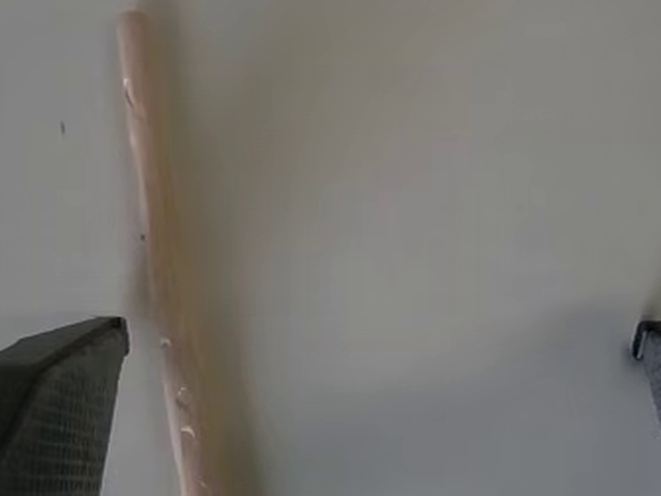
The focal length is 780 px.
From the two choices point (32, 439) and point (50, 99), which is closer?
point (32, 439)

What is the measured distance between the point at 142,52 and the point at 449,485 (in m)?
0.070

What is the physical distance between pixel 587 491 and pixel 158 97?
0.076m

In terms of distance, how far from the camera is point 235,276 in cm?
10.1

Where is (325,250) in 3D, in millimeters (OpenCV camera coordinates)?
(-1, 0, 102)

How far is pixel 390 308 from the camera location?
10.1cm

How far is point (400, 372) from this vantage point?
0.327 feet

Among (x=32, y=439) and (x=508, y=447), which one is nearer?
(x=32, y=439)

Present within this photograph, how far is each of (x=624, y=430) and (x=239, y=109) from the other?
65 mm

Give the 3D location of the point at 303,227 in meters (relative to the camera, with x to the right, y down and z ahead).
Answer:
(-0.004, -0.003, 0.102)

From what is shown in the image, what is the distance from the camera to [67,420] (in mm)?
80

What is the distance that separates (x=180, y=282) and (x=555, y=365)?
0.049 m

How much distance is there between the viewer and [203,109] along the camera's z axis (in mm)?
104

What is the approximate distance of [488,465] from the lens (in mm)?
98

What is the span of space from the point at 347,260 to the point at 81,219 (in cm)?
3.6

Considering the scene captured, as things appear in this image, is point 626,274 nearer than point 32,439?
No

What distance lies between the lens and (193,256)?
10.1 cm

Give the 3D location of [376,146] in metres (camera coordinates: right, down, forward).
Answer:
(0.006, -0.013, 0.103)

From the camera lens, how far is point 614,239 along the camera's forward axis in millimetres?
102

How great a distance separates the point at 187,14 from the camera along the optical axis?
0.106m
